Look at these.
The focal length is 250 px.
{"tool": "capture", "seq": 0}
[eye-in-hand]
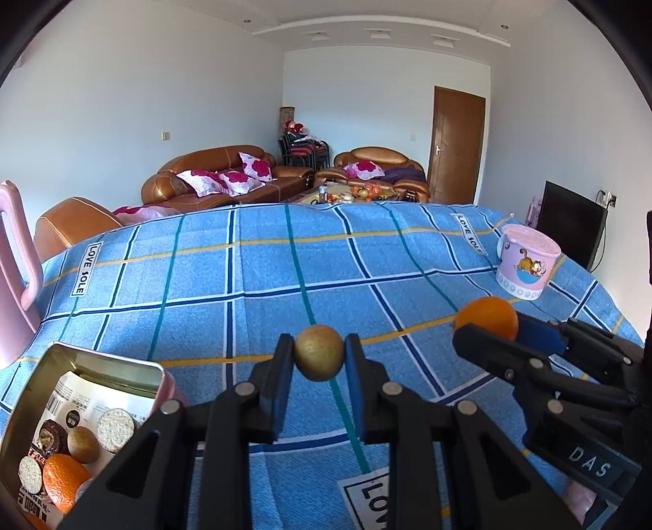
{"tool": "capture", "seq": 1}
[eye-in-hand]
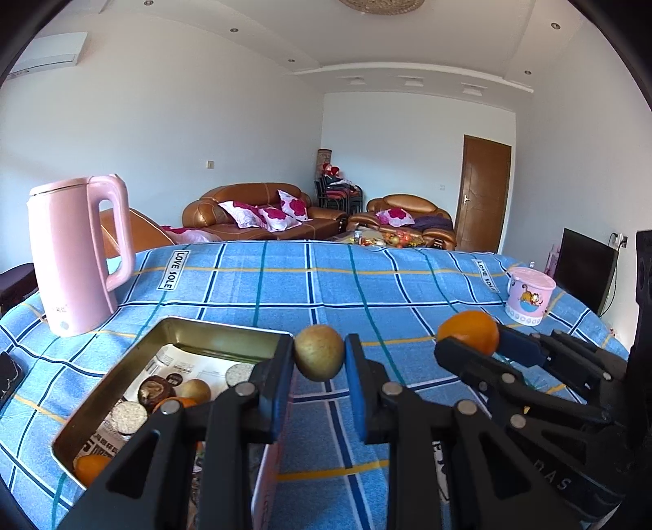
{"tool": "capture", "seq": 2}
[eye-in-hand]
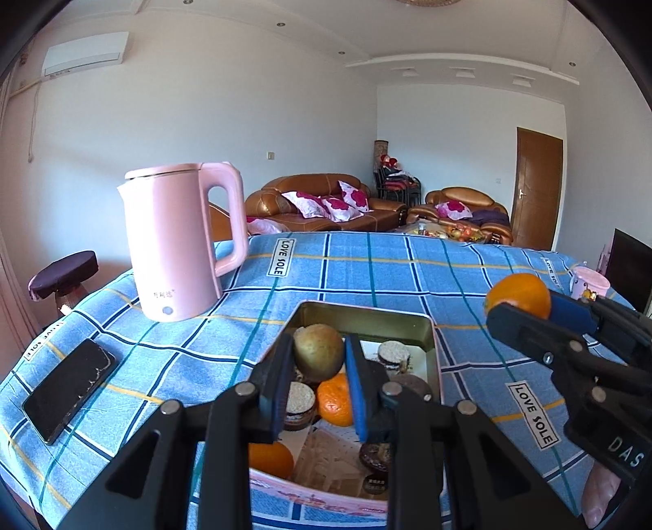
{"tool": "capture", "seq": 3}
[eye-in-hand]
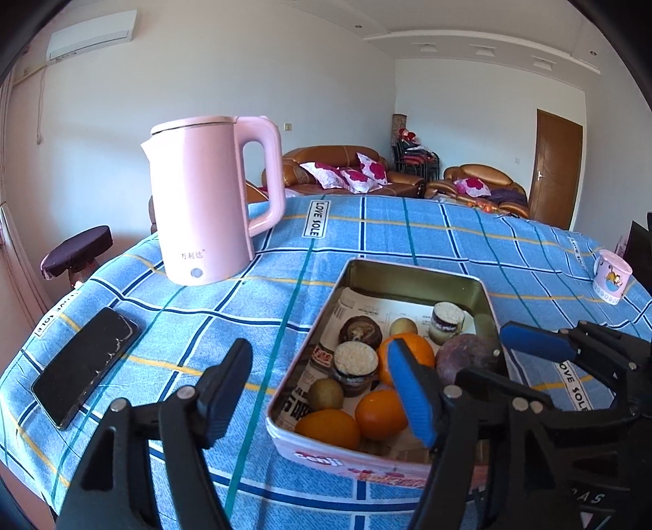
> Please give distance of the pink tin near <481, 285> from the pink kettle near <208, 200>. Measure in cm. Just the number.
32.3
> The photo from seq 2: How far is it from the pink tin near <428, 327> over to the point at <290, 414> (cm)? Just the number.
16.8
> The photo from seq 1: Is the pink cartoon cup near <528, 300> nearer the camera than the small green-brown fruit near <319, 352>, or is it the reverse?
small green-brown fruit
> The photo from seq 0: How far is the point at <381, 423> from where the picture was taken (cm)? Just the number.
6.7
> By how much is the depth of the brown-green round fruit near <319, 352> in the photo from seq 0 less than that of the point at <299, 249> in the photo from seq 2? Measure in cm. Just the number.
34.5
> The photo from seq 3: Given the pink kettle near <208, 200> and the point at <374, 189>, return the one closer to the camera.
pink kettle near <208, 200>
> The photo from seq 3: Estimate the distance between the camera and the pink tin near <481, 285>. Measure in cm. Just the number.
21.9
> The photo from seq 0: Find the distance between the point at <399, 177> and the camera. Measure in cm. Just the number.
305.4
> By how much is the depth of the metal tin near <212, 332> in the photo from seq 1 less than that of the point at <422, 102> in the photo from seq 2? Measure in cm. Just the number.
306.9
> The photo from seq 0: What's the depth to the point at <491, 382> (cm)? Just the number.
16.2
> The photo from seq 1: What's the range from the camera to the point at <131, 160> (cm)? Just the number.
155.7
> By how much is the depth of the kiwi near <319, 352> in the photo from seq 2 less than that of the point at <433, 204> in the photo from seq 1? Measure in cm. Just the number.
340.8
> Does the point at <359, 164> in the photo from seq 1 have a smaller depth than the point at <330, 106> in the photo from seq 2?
No
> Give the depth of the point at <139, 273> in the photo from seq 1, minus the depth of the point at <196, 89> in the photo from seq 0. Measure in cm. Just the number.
-163.7
